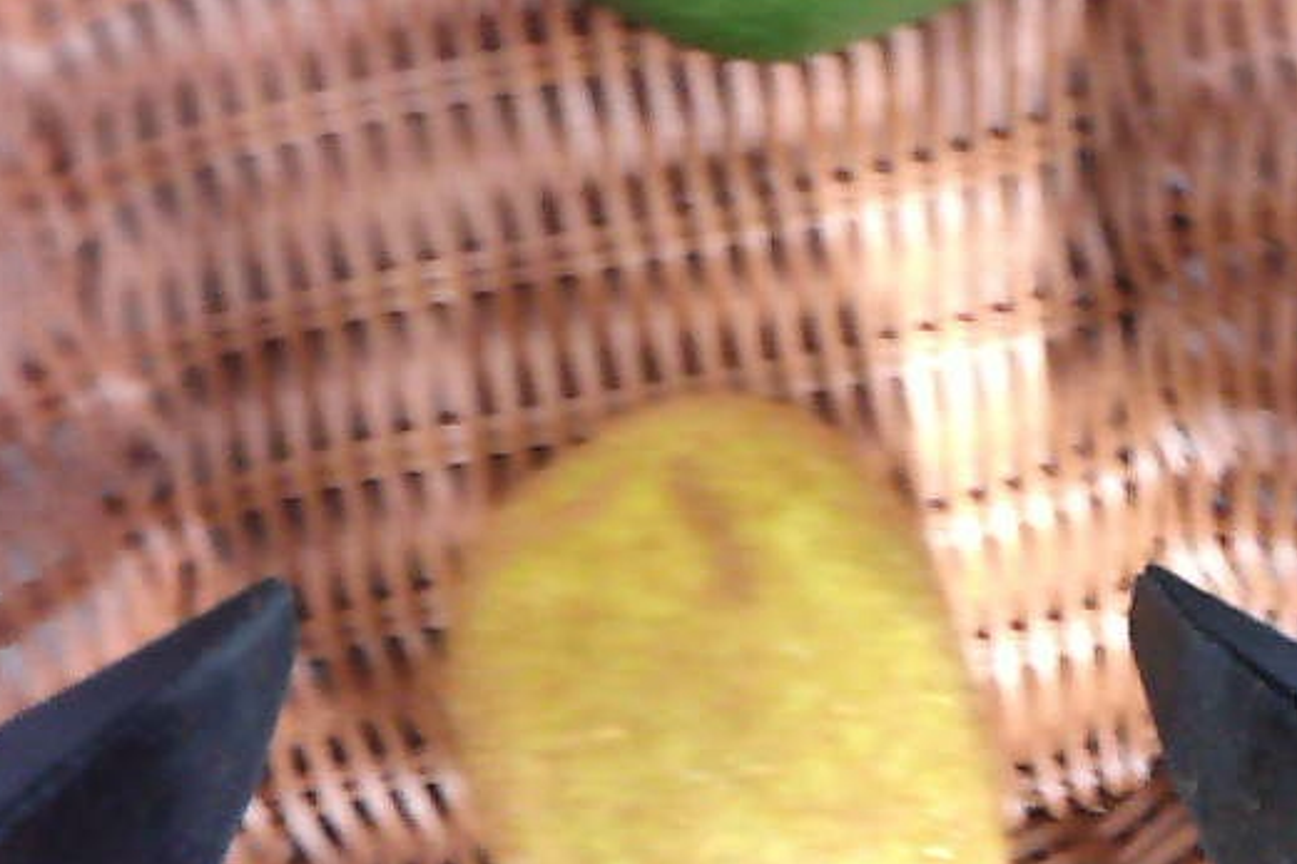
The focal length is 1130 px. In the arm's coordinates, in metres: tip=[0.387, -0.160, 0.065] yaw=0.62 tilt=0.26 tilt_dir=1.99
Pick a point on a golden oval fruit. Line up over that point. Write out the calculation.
Golden oval fruit: pixel (725, 678)
Where the gripper would land: (727, 604)
Gap right in the image ≈ -0.001 m
Gap up in the image ≈ 0.000 m
Image right, in the arm's axes = (cos(yaw), sin(yaw)) = (cos(0.62), sin(0.62)) = (0.814, 0.581)
Image up, in the arm's axes = (-sin(yaw), cos(yaw)) = (-0.581, 0.814)
Move = gap right · image right + gap up · image up = -0.001 · (0.814, 0.581) + 0.000 · (-0.581, 0.814) = (-0.001, -0.001) m
New position = tip + move = (0.387, -0.160) + (-0.001, -0.001) = (0.386, -0.161) m
Length of the move = √((-0.001)² + (-0.001)²) = 0.001 m
Already lined up (within 0.02 m)? 0.001 < 0.02, so yes
